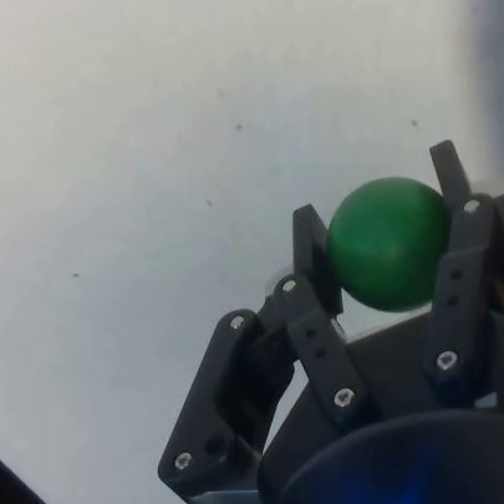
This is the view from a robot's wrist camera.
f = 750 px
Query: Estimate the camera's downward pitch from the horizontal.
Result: 51 degrees
